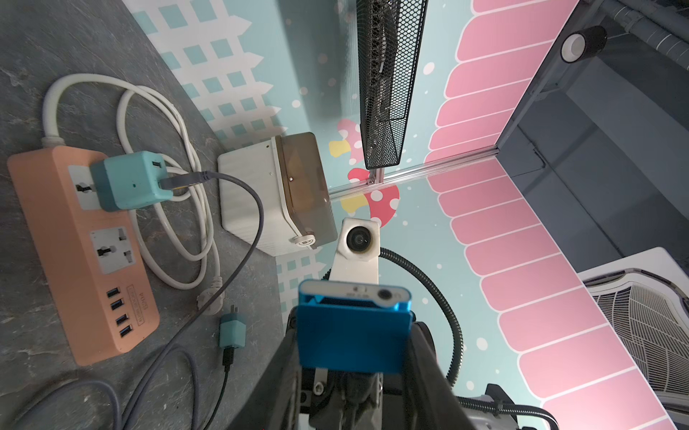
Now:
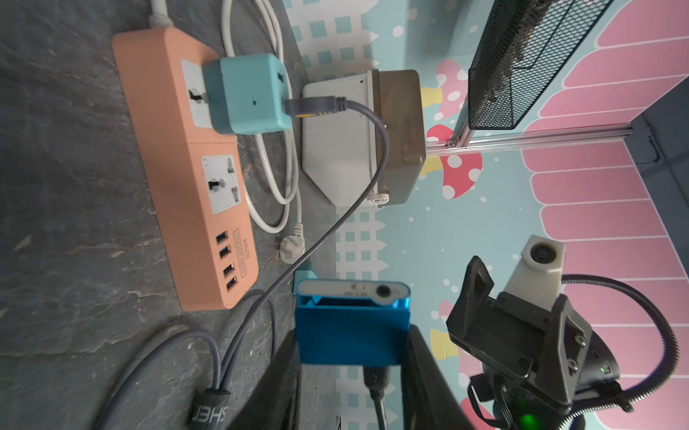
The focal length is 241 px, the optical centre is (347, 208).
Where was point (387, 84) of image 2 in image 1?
[290, 145]
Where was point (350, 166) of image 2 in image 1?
[266, 217]
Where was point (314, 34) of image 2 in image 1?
[224, 113]
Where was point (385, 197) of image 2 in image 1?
[311, 237]
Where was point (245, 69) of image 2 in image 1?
[124, 163]
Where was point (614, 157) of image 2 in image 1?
[493, 171]
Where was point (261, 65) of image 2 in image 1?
[137, 159]
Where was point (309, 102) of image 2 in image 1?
[179, 178]
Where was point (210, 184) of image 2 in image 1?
[100, 251]
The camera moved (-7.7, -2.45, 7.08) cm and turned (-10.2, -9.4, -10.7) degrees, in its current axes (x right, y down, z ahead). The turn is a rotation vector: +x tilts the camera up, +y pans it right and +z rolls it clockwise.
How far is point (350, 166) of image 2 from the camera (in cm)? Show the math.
Match in image 1: (266, 217)
Lens distortion: small
With the camera's turn undone = (266, 217) rotated by (10.2, 9.4, 10.7) degrees = (311, 163)
Shift in x = 311 − 350 = -39 px
Pixels from centre = 311 − 347 = -36 px
Depth = (focal length × move right − pixels from centre × move ahead) / shift = (241 × (-7.7) − (-36) × 7.08) / (-39) = (-1855.7 − (-254.88)) / (-39) = -1600.82 / (-39) = 41.0 cm
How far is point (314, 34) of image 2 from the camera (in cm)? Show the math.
Match in image 1: (224, 113)
Lens distortion: small, but non-square pixels can throw off triangulation
Estimated depth ≈ 48.4 cm
